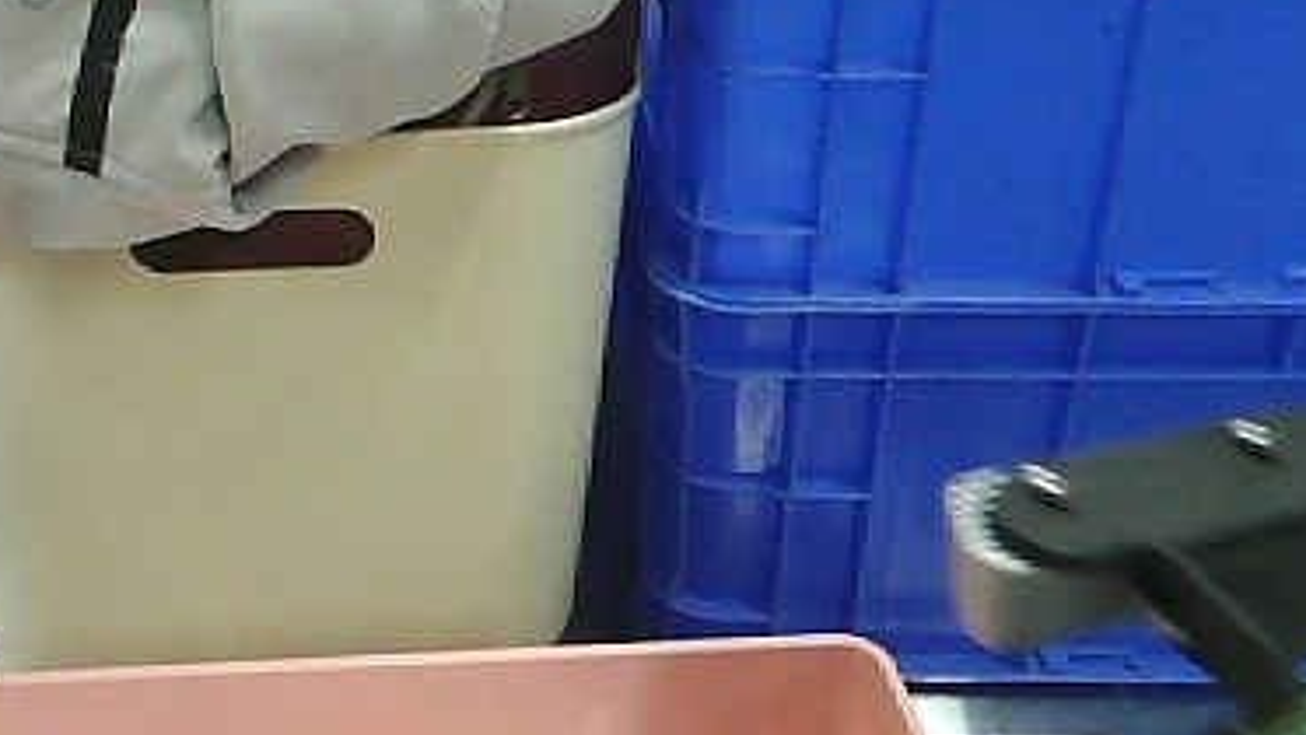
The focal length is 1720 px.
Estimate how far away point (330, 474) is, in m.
0.59
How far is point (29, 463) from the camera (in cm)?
57.8
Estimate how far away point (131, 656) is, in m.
0.62
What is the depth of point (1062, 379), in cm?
59.8
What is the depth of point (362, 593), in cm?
61.3
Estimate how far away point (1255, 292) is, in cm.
57.8
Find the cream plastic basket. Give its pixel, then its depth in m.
(404, 446), 0.586 m
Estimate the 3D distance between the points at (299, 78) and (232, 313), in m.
0.14
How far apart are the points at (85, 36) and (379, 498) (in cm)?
22.6
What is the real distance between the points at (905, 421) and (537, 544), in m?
0.14
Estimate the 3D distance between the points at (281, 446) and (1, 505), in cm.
9.9
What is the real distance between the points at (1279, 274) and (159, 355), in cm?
37.5
